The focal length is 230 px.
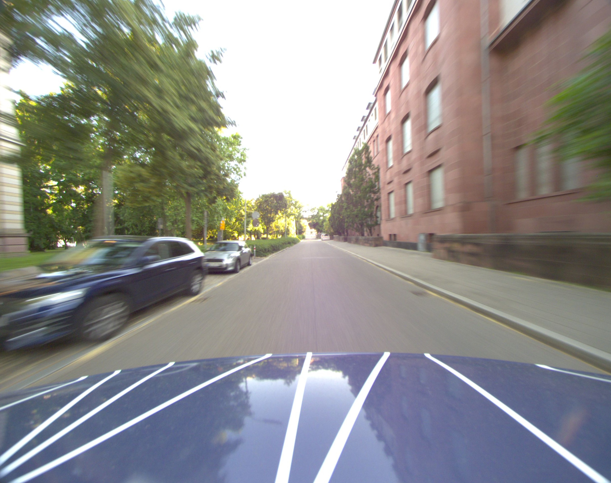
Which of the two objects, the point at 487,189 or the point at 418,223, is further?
the point at 418,223

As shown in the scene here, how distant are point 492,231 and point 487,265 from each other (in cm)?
375

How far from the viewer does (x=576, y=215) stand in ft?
24.0

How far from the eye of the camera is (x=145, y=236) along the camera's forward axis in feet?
189

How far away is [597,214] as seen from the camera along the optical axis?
6.77 m

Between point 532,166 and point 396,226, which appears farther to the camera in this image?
point 396,226

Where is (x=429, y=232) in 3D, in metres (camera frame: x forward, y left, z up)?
(12.87, -7.03, 0.52)

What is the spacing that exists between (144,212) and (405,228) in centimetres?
3583

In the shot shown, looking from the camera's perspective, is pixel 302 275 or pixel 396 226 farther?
pixel 396 226

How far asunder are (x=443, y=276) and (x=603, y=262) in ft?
11.5

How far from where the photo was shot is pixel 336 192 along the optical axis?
45194 mm

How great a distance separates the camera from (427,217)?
1308 cm

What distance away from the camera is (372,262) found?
12381mm

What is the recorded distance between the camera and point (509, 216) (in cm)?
986

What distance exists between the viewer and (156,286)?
487cm

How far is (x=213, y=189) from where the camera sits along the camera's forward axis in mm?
14408

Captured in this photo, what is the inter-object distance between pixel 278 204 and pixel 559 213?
28558 mm

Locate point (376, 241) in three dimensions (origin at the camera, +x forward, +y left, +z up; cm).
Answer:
(2126, -665, -1)

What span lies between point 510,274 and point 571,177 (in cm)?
483

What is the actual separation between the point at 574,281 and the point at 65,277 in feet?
32.9

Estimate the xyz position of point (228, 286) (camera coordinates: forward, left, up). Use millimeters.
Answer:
(8238, 2735, -1597)

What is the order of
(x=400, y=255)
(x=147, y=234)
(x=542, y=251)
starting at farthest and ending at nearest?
(x=147, y=234) > (x=400, y=255) > (x=542, y=251)

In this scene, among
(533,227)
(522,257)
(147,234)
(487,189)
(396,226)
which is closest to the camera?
(522,257)
